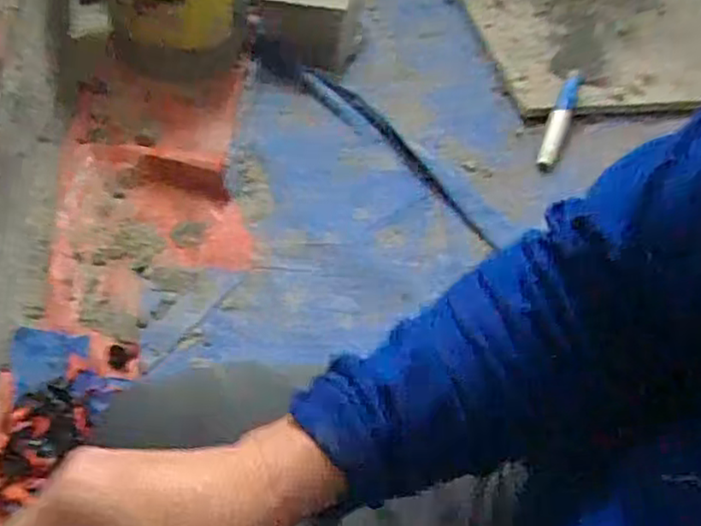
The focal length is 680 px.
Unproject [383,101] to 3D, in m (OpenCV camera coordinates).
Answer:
(0.060, -0.310, 1.341)

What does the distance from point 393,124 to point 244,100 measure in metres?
0.279

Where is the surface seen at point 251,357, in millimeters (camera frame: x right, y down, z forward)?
(-134, 129, 910)

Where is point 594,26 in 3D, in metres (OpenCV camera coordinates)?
(0.514, -0.502, 1.548)

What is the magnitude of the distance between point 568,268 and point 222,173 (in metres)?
0.833

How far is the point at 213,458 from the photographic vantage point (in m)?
0.301

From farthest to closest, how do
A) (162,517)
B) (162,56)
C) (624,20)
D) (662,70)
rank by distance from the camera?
1. (624,20)
2. (662,70)
3. (162,56)
4. (162,517)

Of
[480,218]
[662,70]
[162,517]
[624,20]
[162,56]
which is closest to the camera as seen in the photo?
[162,517]

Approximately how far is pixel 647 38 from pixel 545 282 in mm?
1376

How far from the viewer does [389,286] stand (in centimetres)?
102.8

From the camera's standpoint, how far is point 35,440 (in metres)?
0.748

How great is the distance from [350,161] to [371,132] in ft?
0.283

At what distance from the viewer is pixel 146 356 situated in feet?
2.904

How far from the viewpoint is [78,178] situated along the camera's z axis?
1.060 meters

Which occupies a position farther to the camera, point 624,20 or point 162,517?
point 624,20

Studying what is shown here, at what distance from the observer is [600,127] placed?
1.348 metres

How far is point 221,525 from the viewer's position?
0.916 ft

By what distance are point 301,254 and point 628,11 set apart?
1.087 m

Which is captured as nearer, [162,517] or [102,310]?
[162,517]

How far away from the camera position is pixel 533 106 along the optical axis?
138.2 cm

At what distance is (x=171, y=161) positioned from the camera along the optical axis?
108.7 centimetres

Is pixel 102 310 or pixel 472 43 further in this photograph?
pixel 472 43

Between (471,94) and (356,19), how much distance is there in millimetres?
303
